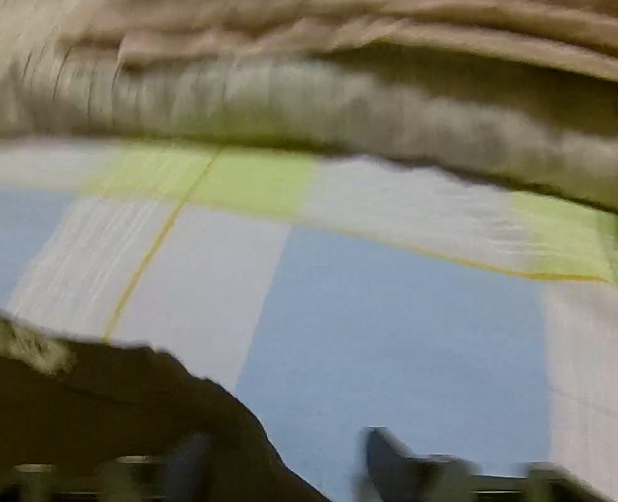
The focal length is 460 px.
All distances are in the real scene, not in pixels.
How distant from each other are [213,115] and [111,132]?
77 millimetres

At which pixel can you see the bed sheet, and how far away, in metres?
[383, 318], 0.195 metres

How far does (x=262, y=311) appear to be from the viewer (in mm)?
197

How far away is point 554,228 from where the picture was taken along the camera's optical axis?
242mm

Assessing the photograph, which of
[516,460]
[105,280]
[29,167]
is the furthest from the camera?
[29,167]

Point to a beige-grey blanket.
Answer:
[345,36]

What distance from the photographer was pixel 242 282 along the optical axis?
20.8 cm

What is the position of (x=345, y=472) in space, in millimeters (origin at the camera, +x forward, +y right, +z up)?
(149, 14, -76)

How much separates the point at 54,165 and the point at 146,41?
4.19 inches

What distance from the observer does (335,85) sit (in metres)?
0.272

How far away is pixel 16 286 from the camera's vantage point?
0.664 ft

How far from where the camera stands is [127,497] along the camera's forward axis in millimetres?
71

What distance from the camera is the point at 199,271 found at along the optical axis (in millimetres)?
212

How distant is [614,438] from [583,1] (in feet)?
0.836

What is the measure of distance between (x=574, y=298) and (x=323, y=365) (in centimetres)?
13.2

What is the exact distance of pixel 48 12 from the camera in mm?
309

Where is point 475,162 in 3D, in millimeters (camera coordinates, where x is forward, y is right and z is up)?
(272, 102, 57)

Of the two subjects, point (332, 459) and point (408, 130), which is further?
point (408, 130)

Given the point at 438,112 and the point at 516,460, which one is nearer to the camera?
the point at 516,460
